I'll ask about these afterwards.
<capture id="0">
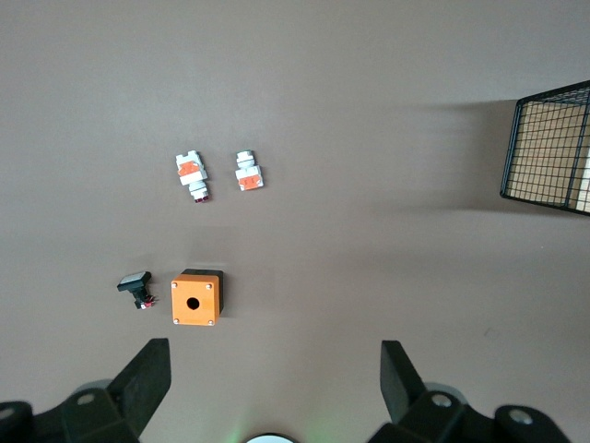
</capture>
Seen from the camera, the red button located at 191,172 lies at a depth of 590 mm.
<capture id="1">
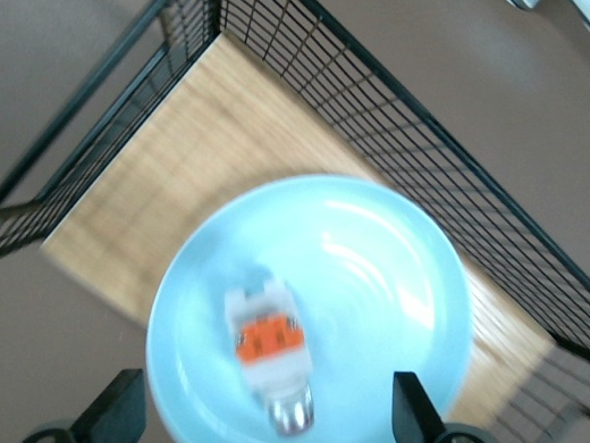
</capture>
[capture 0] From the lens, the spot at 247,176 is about 583 mm away.
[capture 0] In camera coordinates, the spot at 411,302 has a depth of 643 mm.
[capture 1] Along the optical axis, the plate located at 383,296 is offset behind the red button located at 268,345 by 41 mm.
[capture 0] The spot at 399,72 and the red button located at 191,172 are 374 mm apart.
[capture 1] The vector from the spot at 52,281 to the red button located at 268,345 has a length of 257 mm.
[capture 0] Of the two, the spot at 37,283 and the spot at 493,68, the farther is the spot at 37,283.
